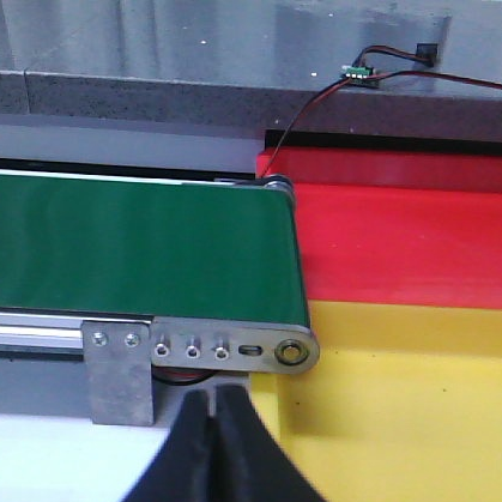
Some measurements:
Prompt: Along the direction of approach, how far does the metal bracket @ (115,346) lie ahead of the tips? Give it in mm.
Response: Around 162mm forward.

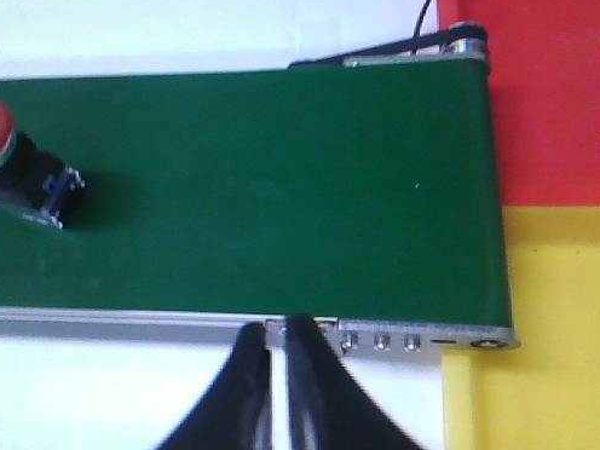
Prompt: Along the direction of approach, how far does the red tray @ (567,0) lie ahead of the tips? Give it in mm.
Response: Around 325mm forward.

